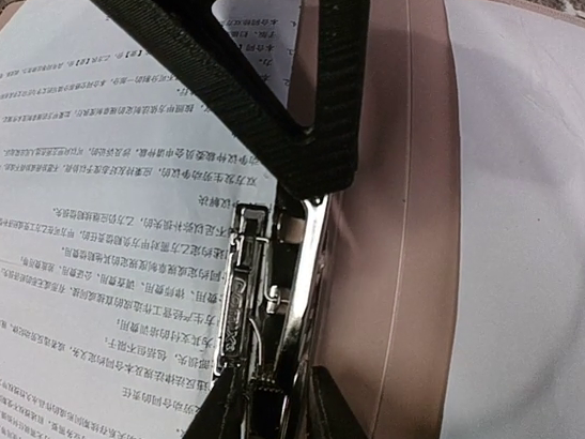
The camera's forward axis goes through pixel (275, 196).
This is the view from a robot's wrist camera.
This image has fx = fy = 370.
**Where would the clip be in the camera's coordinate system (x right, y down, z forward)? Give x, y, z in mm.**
(0, 23, 108)

